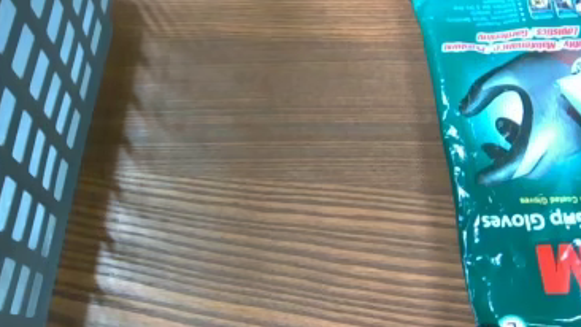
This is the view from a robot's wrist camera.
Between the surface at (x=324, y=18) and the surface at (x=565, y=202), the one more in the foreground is the surface at (x=565, y=202).
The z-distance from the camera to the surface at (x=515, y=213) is 34 cm.
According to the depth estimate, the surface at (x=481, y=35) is 39 cm from the camera.
